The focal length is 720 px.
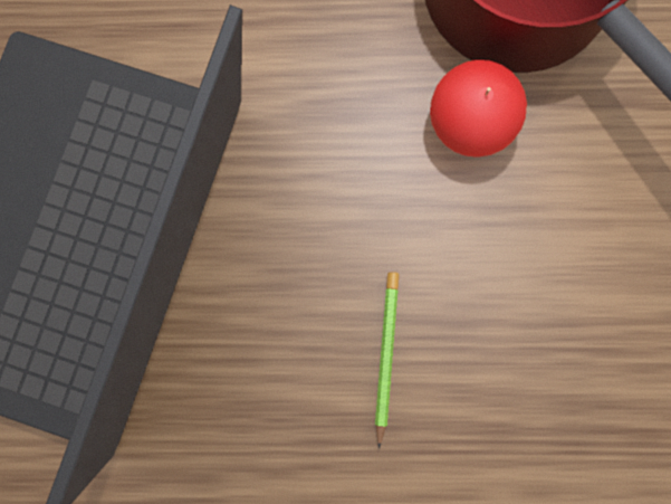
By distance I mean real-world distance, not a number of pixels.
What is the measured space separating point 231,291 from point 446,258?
180mm

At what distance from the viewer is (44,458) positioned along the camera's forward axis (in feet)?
1.911

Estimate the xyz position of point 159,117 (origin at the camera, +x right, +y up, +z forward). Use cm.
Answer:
(-14.8, 11.3, 60.6)

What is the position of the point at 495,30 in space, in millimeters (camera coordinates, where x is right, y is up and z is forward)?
(122, 169, 552)

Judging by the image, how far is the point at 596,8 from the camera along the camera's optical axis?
0.624 meters

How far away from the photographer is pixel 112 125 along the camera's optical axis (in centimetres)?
60.6

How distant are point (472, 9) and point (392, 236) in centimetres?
18.8

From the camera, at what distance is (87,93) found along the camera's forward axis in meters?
0.610

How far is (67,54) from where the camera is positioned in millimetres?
615

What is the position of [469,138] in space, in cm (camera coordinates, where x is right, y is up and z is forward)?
(10.3, 8.8, 55.7)

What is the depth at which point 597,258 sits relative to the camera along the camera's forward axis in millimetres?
599

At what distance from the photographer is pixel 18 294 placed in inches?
23.17

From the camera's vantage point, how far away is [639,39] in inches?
20.47

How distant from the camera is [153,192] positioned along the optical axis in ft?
1.964
